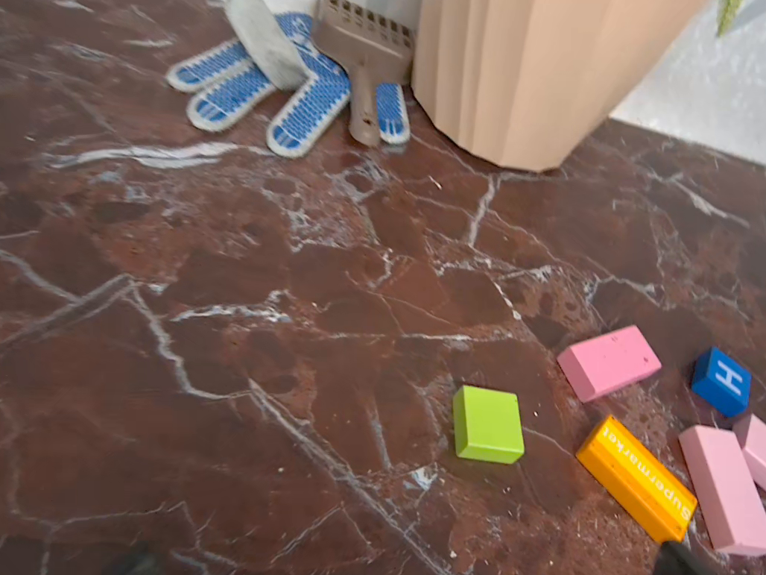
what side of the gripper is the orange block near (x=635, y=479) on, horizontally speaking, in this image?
Right
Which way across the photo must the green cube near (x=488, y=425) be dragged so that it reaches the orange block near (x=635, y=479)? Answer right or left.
Right
